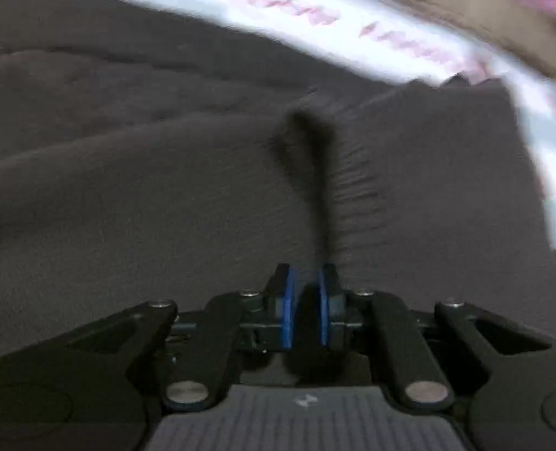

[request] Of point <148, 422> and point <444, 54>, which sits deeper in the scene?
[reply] Point <444, 54>
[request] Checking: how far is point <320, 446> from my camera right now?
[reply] Around 5.4 cm
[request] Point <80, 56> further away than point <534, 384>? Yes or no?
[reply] Yes
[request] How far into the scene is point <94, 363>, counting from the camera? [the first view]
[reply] Around 7.0 cm
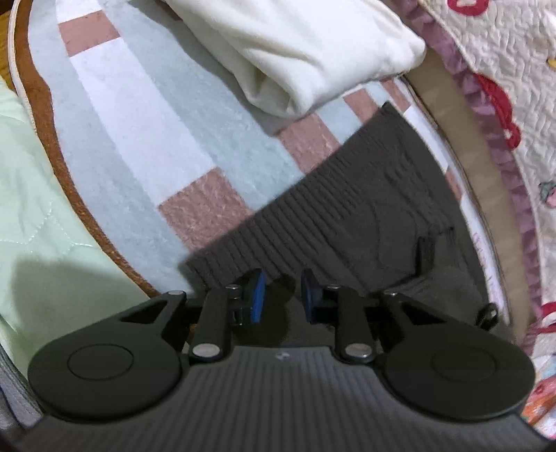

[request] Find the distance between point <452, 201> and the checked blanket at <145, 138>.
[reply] Around 41.1 cm
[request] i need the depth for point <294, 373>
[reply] Around 5.5 cm
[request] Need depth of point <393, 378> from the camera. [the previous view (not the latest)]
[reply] Around 6.9 cm
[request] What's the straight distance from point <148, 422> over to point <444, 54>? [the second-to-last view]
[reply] Around 46.0 cm
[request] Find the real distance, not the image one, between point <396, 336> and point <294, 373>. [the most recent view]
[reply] Around 3.7 cm
